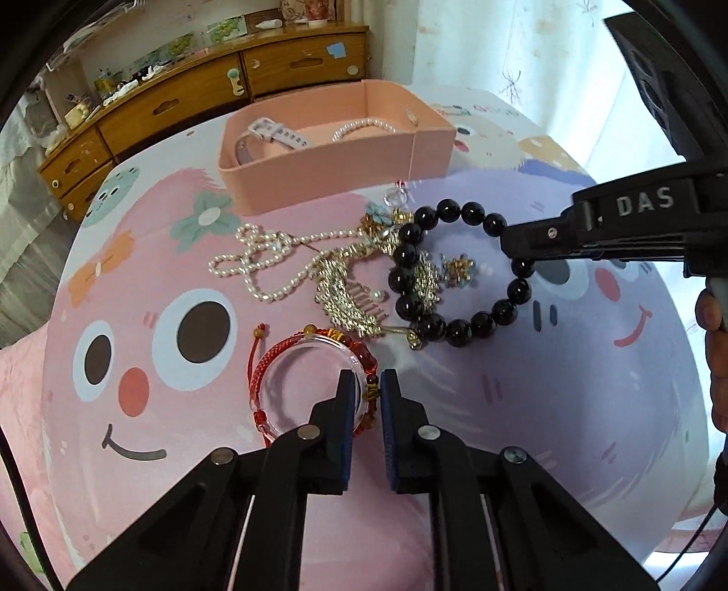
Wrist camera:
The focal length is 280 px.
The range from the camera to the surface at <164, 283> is 16.9 centimetres.
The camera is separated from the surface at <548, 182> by 22.1 centimetres.
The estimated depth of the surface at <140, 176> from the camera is 24.5 centimetres.
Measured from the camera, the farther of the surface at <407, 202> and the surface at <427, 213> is the surface at <407, 202>.
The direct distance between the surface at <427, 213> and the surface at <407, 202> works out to 4.7 centimetres.
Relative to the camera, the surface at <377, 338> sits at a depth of 15.1 centimetres.
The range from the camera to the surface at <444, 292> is 16.3 centimetres.
